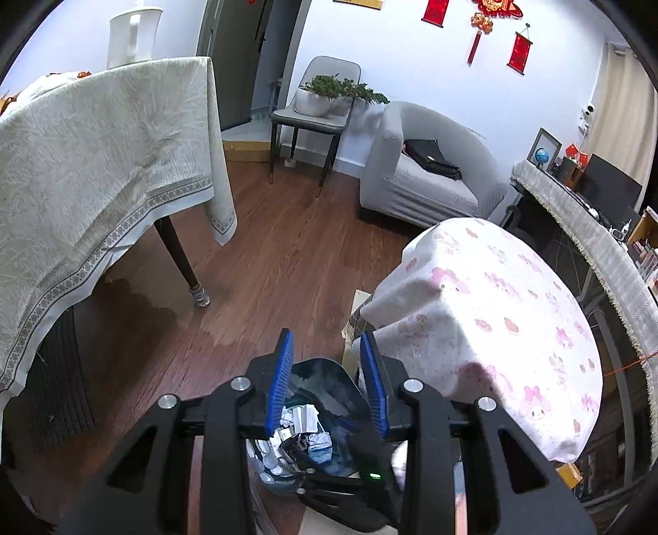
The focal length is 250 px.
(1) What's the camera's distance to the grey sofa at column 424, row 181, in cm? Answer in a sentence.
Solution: The camera depth at the grey sofa at column 424, row 181 is 107.2 cm.
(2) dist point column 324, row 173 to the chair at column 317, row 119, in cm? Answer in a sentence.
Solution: The estimated distance from the chair at column 317, row 119 to point column 324, row 173 is 30.9 cm.
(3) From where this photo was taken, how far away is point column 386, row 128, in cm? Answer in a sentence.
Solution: In this image, the depth of point column 386, row 128 is roughly 95.1 cm.
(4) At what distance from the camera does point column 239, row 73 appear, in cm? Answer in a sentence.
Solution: From the lens, point column 239, row 73 is about 178.7 cm away.
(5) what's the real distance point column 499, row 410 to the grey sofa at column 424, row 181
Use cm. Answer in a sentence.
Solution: The distance separating point column 499, row 410 and the grey sofa at column 424, row 181 is roughly 118.5 cm.
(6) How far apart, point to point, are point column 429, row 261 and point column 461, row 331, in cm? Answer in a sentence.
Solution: The distance of point column 429, row 261 from point column 461, row 331 is about 12.1 cm.
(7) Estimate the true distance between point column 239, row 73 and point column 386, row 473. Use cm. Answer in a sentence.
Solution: The actual distance between point column 239, row 73 and point column 386, row 473 is close to 279.8 cm.
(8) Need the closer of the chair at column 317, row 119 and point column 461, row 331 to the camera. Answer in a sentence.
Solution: Between point column 461, row 331 and the chair at column 317, row 119, the nearer to the camera turns out to be point column 461, row 331.
